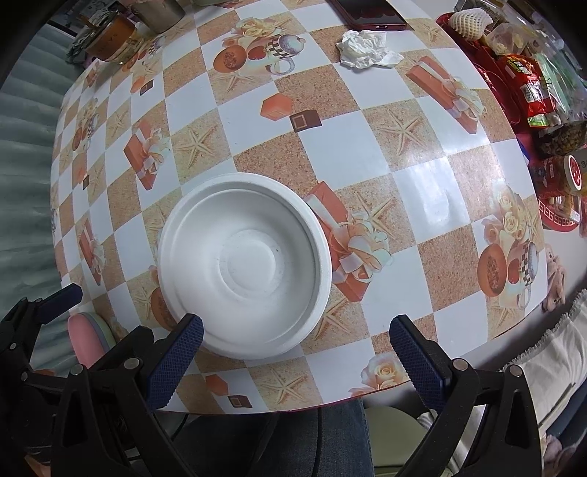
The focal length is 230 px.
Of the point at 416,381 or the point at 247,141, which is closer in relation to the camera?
the point at 416,381

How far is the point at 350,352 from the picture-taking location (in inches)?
6.96

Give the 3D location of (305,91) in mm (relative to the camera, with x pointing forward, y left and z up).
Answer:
(167, -9, 142)

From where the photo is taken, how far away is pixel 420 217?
0.525 feet

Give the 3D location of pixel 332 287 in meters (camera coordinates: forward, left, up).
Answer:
(0.177, -0.029, -0.029)

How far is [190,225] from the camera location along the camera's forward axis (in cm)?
14.6

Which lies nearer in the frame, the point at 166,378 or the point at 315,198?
the point at 166,378

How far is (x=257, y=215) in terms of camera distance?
0.157m

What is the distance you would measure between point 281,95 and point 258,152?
6.1 cm

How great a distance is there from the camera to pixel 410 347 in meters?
0.081

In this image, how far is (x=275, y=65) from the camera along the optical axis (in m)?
0.171

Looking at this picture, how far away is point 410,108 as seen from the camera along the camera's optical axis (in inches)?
6.04

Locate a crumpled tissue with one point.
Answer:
(363,50)

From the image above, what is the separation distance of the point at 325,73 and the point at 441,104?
0.114m

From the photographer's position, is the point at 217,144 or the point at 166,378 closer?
the point at 166,378

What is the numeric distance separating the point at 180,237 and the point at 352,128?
0.157m

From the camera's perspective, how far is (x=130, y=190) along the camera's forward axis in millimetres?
198

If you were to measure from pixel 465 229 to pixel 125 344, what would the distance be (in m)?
0.242
